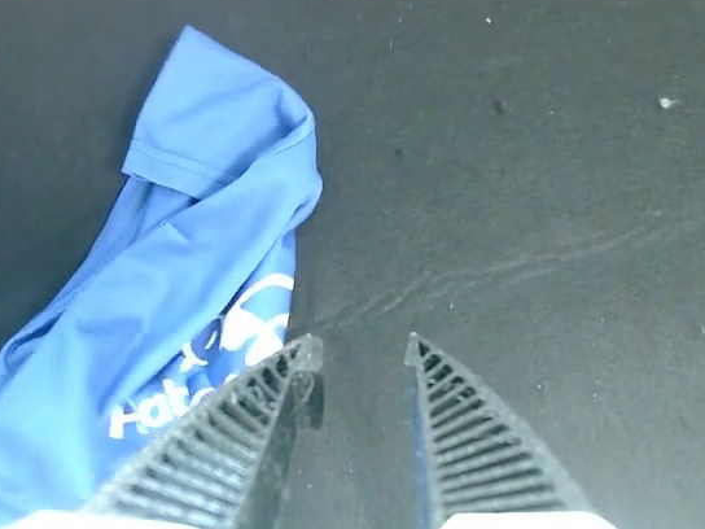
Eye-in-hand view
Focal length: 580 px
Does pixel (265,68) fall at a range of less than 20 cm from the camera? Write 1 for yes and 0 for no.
0
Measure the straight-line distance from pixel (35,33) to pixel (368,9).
Approx. 19.5 cm.
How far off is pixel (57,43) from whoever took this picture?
Approx. 34.4 cm.
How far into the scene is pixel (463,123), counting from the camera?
Approx. 34.2 cm.
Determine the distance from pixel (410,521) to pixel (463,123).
Approx. 22.3 cm.
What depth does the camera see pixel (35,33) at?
Approx. 34.5 cm.
